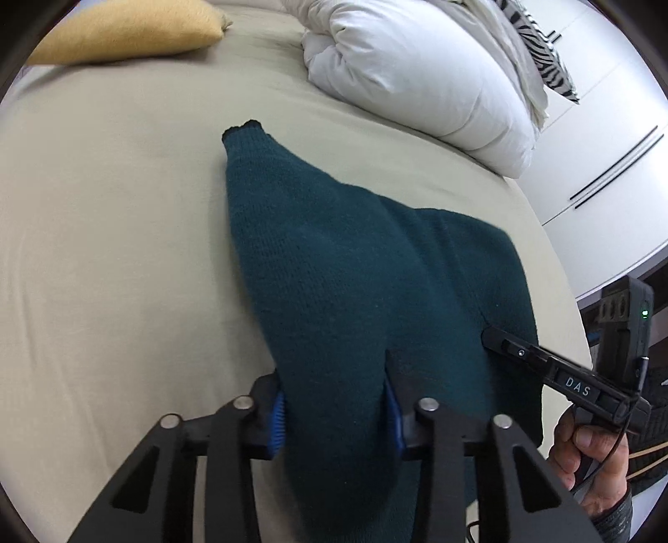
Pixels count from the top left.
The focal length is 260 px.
Let me know the depth of the surface at 288,175. Report lengths in mm.

Roughly 145 millimetres from the viewpoint.

Let me know the depth of the surface at 251,360. Report lengths in mm.

Roughly 125 millimetres from the viewpoint.

Let me know the depth of the surface at 193,229. Report lengths in mm.

Roughly 138 millimetres from the viewpoint.

Let me know the depth of the surface at 154,282. Report lengths in mm.

Roughly 115 millimetres from the viewpoint.

Let me know the depth of the surface at 333,141. Report lengths in mm.

Roughly 243 millimetres from the viewpoint.

Let me know the depth of the surface at 447,158. Report lengths in mm.

Roughly 374 millimetres from the viewpoint.

How far off is the surface at 497,303 from whoever took this picture? Report lengths in mm.

The depth is 192 millimetres.

